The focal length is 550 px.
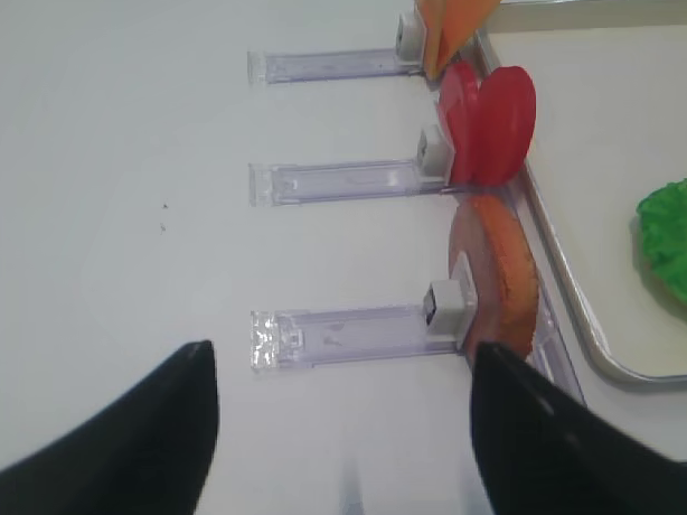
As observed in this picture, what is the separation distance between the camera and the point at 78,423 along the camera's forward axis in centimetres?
31.3

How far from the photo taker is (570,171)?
0.417m

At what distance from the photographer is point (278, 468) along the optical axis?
11.82 inches

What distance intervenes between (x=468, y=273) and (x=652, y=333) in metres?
0.139

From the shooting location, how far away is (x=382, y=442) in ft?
1.009

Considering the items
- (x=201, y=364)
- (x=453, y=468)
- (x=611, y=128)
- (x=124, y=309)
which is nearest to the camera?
(x=201, y=364)

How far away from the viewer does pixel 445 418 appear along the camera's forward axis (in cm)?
31.5

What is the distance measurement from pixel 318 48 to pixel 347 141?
0.122 m

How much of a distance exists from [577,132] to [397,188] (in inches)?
6.20

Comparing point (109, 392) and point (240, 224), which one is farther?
point (240, 224)

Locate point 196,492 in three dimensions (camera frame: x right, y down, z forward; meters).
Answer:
(-0.028, 0.045, 0.108)

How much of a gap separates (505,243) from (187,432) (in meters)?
0.196

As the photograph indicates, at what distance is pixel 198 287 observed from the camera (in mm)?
360

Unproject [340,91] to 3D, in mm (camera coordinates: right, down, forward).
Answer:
(-2, -143, 467)

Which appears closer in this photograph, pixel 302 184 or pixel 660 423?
pixel 660 423

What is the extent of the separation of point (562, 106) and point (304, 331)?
289 millimetres

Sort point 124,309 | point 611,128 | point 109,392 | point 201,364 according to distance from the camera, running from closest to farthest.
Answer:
1. point 201,364
2. point 109,392
3. point 124,309
4. point 611,128

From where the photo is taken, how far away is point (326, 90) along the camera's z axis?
46.8 cm

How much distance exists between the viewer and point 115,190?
0.405m

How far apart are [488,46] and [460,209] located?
0.246 meters

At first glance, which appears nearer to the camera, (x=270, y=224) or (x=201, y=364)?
(x=201, y=364)

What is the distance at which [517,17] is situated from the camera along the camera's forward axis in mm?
502

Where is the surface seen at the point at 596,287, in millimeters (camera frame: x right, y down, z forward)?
(166, 19, 364)
